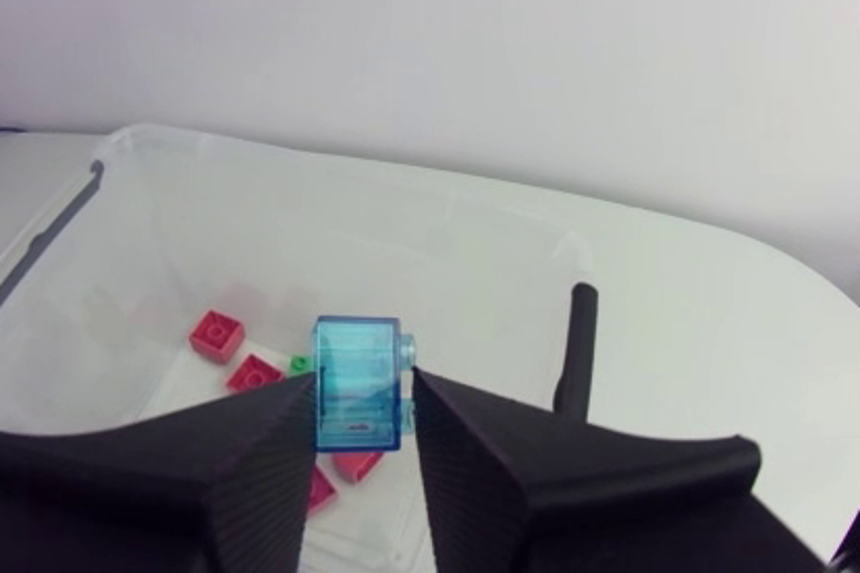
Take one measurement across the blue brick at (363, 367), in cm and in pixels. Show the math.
Real size ≈ 3.1 cm
Edges: (363, 318), (363, 449)
Size in pixels = 449 - 318 = 131 px
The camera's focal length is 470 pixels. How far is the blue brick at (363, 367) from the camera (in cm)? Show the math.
Depth = focal length · real size / size in pixels = 470 · 3.1 / 131 = 11.1 cm
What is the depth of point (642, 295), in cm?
39.8
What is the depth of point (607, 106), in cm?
41.9
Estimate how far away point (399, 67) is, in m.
0.44
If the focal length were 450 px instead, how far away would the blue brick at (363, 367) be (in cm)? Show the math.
Depth = focal length · real size / size in pixels = 450 · 3.1 / 131 = 10.6 cm
